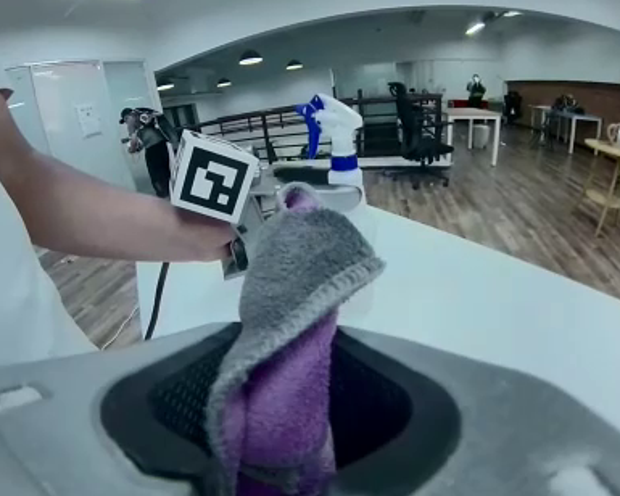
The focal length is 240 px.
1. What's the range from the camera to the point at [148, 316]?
From the viewpoint of this photo, the point at [148, 316] is 0.38 m away.
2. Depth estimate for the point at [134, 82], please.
Measured from the camera, the point at [134, 82] is 2.84 m away.
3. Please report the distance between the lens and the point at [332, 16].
Measured from the camera, the point at [332, 16] is 2.25 m away.
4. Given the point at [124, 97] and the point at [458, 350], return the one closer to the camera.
Comparing how far the point at [124, 97] and the point at [458, 350] are from the camera, the nearer is the point at [458, 350].
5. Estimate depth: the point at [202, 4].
The distance from the camera to the point at [202, 4] is 2.25 m.
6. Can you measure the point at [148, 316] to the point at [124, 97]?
The 3D distance between the point at [148, 316] and the point at [124, 97] comes to 4.36 m.
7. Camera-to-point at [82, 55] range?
The z-distance from the camera to the point at [82, 55] is 1.90 m.
